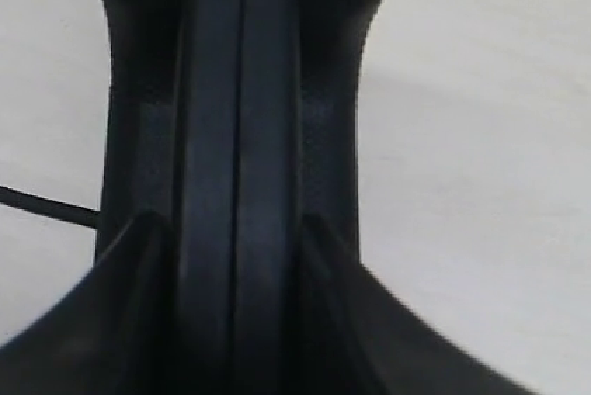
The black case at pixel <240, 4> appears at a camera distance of 11.7 cm.
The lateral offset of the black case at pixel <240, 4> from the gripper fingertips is 0.4 cm right.
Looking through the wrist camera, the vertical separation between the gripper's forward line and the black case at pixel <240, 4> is 4.8 cm up.
